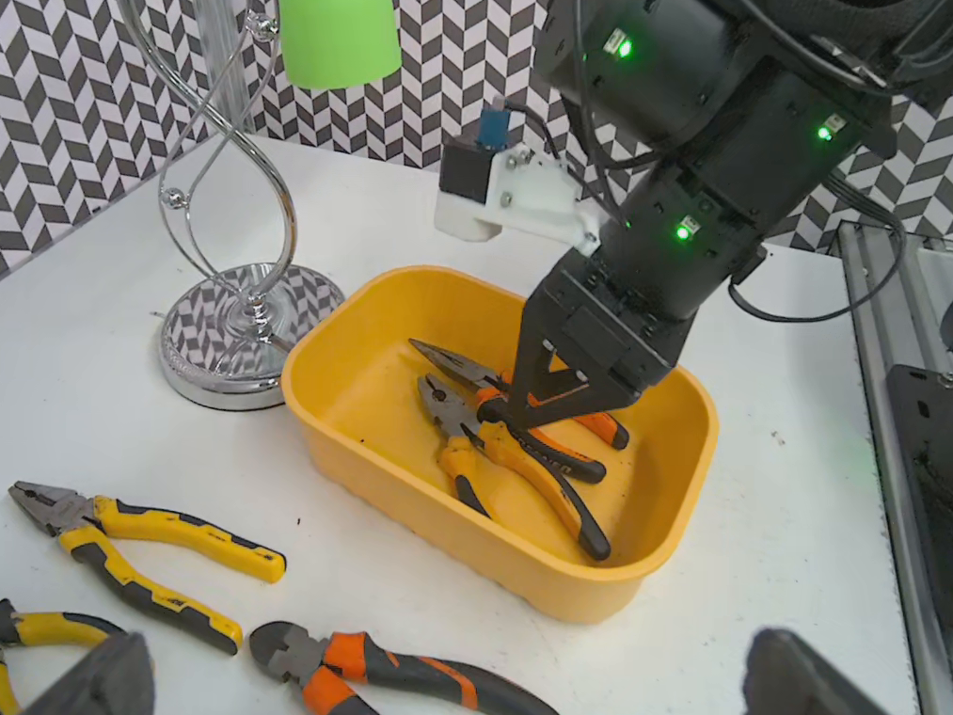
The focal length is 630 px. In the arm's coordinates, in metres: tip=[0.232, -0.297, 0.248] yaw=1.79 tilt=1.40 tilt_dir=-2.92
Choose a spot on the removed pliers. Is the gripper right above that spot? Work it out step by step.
Removed pliers: pixel (302, 660)
Going straight down, the gripper lands: below the picture
Offset right in the picture ≈ -0.059 m
Offset up in the picture ≈ 0.099 m
Picture right, in the arm's axes = (cos(yaw), sin(yaw)) = (cos(1.79), sin(1.79)) = (-0.217, 0.976)
Picture up, in the arm's axes = (-sin(yaw), cos(yaw)) = (-0.976, -0.217)
Move = offset right × picture right + offset up × picture up = -0.059 × (-0.217, 0.976) + 0.099 × (-0.976, -0.217) = (-0.084, -0.079) m
New position = tip + move = (0.232, -0.297) + (-0.084, -0.079) = (0.148, -0.376) m
Length of the move = √((-0.084)² + (-0.079)²) = 0.115 m
Lined up (within 0.02 m)? 0.115 ≥ 0.02, so no
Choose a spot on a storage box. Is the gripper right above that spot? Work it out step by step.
Storage box: pixel (353, 374)
Going straight down, the gripper lands: below the picture
Offset right in the picture ≈ -0.047 m
Offset up in the picture ≈ 0.284 m
Picture right, in the arm's axes = (cos(yaw), sin(yaw)) = (cos(1.79), sin(1.79)) = (-0.217, 0.976)
Picture up, in the arm's axes = (-sin(yaw), cos(yaw)) = (-0.976, -0.217)
Move = offset right × picture right + offset up × picture up = -0.047 × (-0.217, 0.976) + 0.284 × (-0.976, -0.217) = (-0.267, -0.107) m
New position = tip + move = (0.232, -0.297) + (-0.267, -0.107) = (-0.035, -0.404) m
Length of the move = √((-0.267)² + (-0.107)²) = 0.288 m
Lined up (within 0.02 m)? 0.288 ≥ 0.02, so no
